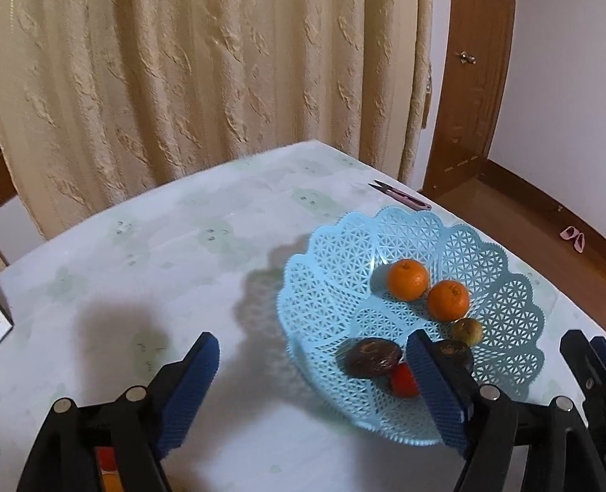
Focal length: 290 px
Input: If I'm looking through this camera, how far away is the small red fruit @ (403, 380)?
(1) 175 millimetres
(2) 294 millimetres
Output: 1
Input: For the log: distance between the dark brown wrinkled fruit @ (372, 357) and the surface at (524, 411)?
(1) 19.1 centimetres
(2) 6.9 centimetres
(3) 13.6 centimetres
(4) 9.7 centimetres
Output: 3
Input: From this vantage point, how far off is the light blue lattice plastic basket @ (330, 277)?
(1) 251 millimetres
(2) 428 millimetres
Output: 1
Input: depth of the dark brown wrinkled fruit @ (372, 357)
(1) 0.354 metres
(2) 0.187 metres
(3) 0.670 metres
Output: 2
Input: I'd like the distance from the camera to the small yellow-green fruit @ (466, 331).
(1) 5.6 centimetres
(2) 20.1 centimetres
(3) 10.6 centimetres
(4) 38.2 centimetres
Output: 2
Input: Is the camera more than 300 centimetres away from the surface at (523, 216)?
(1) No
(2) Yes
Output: 1
